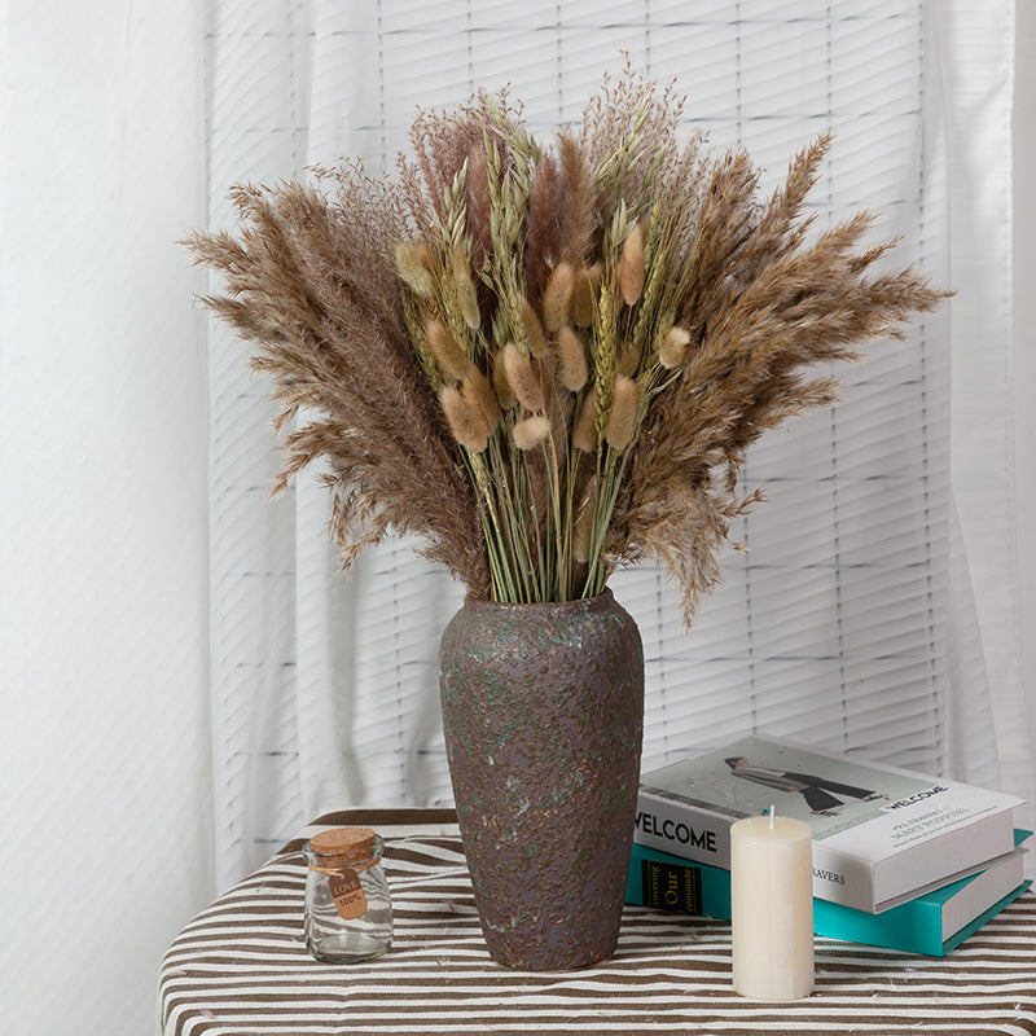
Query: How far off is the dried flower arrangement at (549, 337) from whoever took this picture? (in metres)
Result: It's roughly 1.323 m from the lens.
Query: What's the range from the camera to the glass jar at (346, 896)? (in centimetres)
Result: It's 141.7 cm away.
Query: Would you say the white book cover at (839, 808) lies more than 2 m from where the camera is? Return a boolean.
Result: False
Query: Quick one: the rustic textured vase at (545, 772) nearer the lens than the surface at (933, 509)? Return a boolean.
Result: True
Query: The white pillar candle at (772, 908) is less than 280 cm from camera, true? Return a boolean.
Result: True
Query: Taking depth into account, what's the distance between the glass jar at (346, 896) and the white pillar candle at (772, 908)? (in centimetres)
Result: approx 32.5 cm
